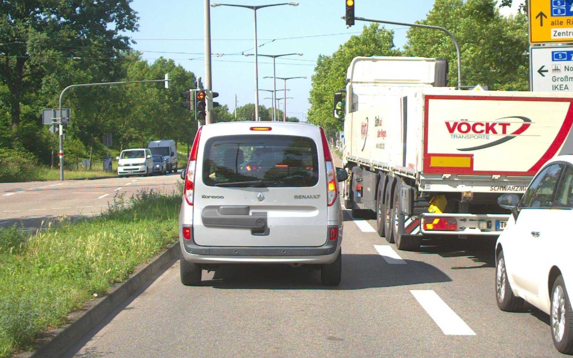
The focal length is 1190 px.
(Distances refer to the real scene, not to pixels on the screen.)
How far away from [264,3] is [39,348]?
6486cm

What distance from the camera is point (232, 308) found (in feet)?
36.5

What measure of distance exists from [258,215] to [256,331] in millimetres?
2717

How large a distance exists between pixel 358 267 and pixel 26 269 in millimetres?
4540

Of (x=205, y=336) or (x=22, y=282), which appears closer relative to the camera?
(x=205, y=336)

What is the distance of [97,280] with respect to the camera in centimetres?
1129

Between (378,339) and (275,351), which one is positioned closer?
(275,351)

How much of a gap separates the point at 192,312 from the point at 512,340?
123 inches

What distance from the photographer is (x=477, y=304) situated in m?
11.5

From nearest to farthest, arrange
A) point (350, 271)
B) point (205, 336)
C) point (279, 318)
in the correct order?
1. point (205, 336)
2. point (279, 318)
3. point (350, 271)

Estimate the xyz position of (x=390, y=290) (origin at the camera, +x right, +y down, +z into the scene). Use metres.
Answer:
(1.10, 1.17, 12.58)

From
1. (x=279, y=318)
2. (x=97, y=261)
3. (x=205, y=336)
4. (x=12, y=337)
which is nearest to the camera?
(x=12, y=337)

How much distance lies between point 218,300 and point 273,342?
2.61 metres

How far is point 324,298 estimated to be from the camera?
1189 cm

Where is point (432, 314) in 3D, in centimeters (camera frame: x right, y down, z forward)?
(131, 122, 1073)

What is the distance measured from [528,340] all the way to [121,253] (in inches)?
234

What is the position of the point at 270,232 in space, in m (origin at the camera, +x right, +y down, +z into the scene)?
(-0.16, 0.55, 12.26)

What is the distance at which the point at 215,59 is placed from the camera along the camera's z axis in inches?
1415

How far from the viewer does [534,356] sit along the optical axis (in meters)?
8.78

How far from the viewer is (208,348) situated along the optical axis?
8.94m

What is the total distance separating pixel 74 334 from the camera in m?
8.84

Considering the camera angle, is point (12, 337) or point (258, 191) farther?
point (258, 191)

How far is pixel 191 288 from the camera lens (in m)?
12.8
